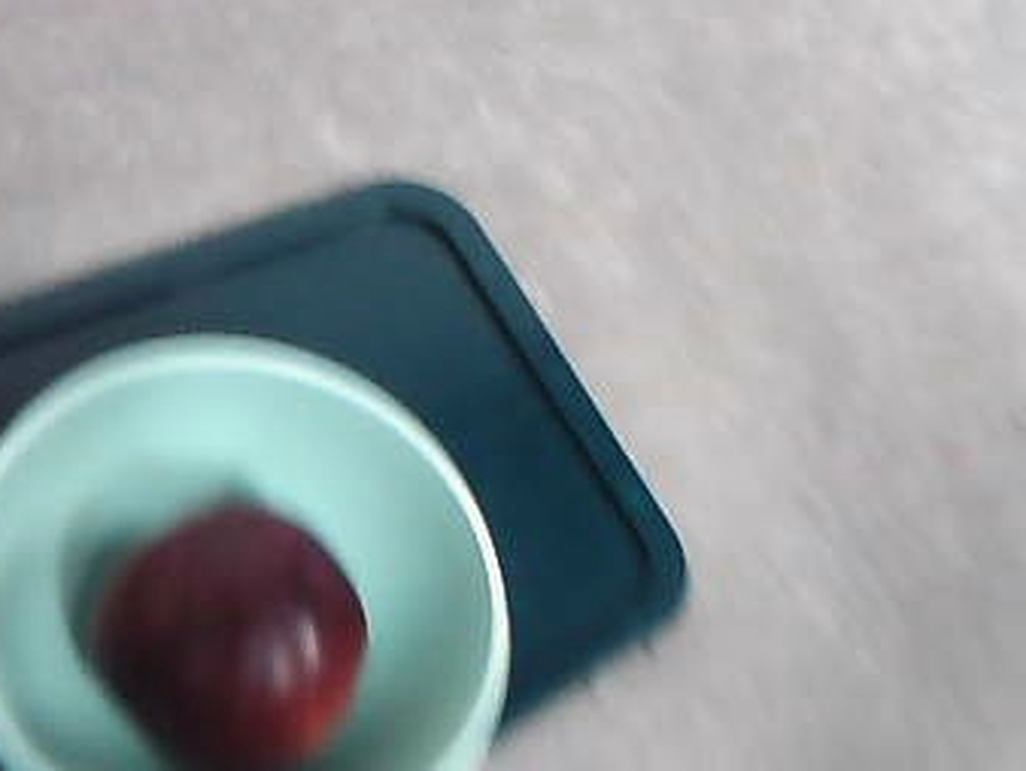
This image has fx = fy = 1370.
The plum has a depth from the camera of 30.0 centimetres.
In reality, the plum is 6.2 centimetres wide.
